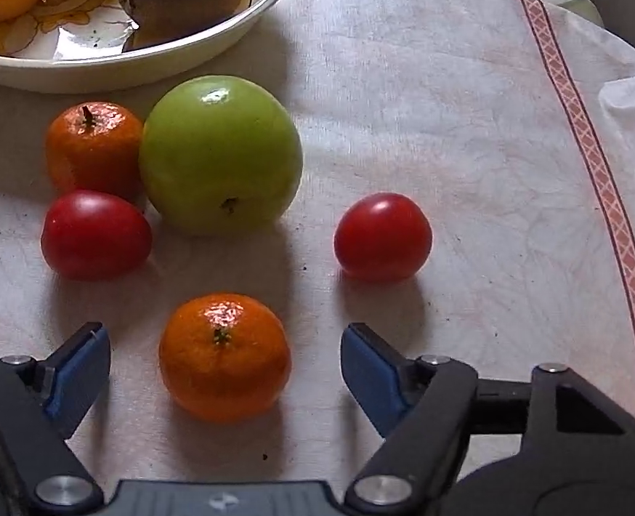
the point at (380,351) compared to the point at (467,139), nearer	The point at (380,351).
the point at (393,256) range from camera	17.6 centimetres.
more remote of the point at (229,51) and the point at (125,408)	The point at (229,51).
